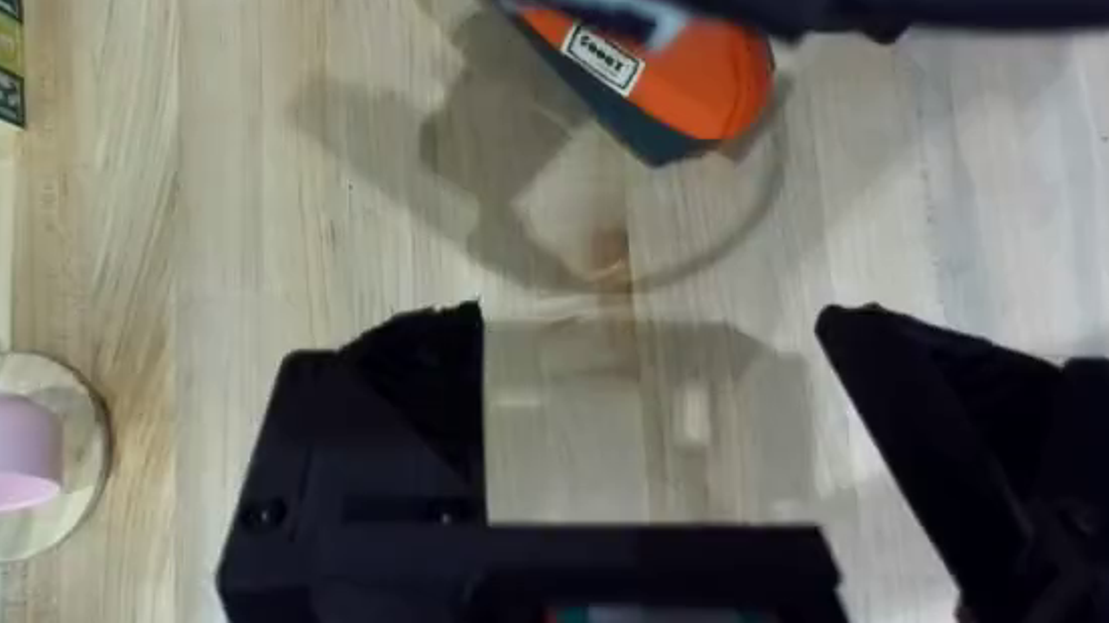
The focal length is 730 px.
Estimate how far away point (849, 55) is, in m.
0.355
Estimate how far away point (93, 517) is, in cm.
36.3
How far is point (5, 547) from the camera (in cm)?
35.8
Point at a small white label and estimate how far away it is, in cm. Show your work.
Location: (605, 59)
Endpoints: (567, 37), (635, 79)
Size in pixels = sqrt((635 - 567)^2 + (79 - 37)^2) = 80 px
Actual size ≈ 3.6 cm
Depth = focal length * actual size / size in pixels = 730 * 3.6 / 80 = 32.9 cm
